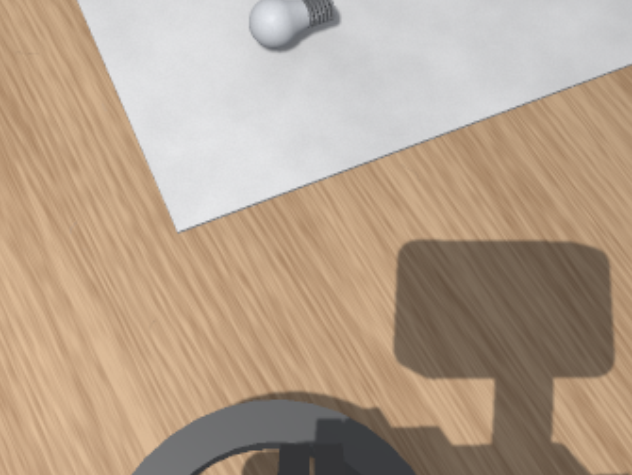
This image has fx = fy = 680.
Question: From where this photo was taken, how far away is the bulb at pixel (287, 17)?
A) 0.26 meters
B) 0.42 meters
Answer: A

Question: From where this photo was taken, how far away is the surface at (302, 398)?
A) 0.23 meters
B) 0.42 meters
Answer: A

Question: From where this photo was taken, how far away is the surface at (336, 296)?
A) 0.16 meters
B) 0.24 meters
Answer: B

